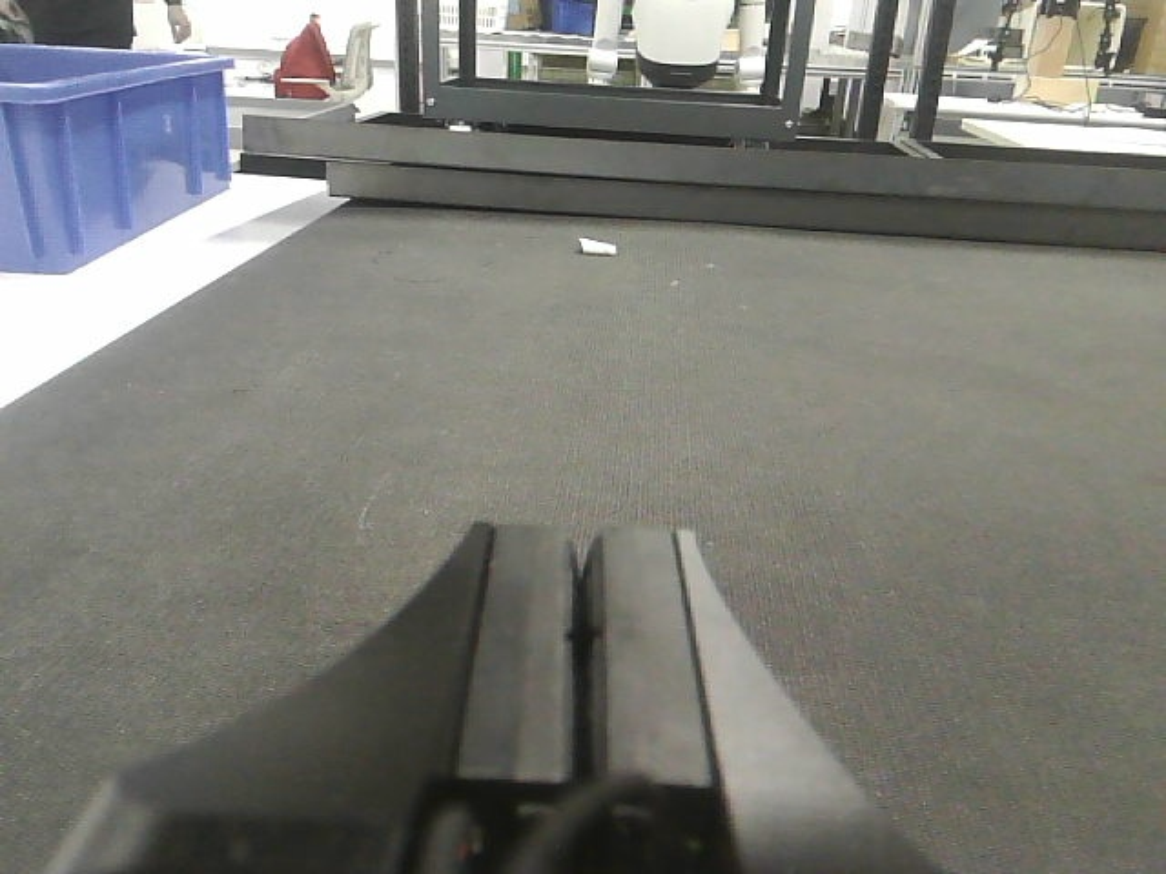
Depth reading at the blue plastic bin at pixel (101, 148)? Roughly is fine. Depth: 850 mm.
